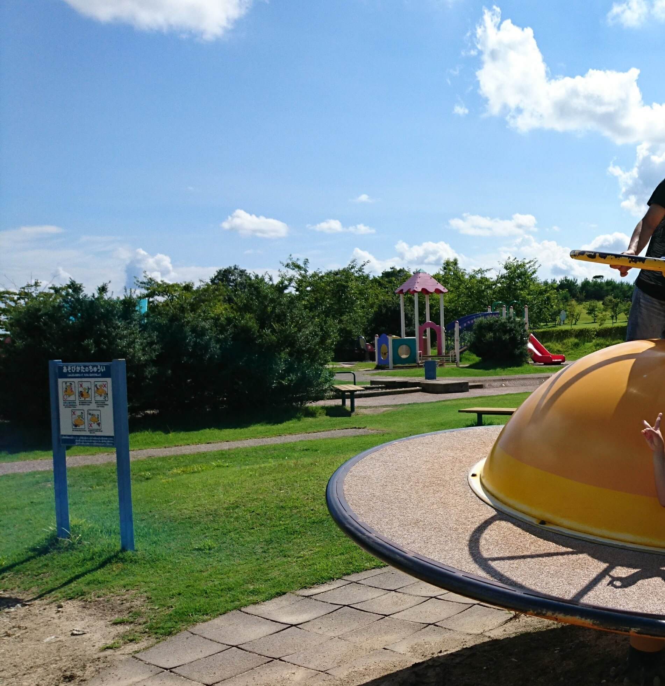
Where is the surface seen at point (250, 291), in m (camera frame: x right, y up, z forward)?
(-2.17, 1.38, 18.20)

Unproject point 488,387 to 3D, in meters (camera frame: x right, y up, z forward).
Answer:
(5.48, -1.56, 24.06)

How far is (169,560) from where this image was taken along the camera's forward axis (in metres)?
6.35

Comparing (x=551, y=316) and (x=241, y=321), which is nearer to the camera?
(x=241, y=321)

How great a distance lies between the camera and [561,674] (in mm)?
4004

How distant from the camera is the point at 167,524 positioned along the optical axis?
7438 mm

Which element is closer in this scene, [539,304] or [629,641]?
[629,641]

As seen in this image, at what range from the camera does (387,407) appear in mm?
19188

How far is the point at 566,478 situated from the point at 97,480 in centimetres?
828

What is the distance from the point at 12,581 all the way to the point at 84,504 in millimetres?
2416

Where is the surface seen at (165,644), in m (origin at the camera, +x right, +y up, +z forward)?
(-1.13, -2.05, 4.67)

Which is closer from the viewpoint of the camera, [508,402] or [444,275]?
[508,402]

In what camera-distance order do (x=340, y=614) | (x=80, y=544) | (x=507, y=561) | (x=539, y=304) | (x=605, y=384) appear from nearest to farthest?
(x=507, y=561)
(x=605, y=384)
(x=340, y=614)
(x=80, y=544)
(x=539, y=304)

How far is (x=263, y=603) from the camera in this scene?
17.3ft

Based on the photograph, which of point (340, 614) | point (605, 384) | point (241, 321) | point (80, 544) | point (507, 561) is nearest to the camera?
point (507, 561)

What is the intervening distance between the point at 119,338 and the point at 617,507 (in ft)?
42.3

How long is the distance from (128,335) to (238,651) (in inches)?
440

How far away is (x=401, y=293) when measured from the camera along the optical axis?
36250mm

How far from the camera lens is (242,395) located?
16891 millimetres

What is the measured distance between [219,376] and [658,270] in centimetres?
1400

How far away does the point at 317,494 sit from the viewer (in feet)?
26.4

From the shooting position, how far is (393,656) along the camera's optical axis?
14.3ft

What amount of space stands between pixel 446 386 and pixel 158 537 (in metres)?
16.4
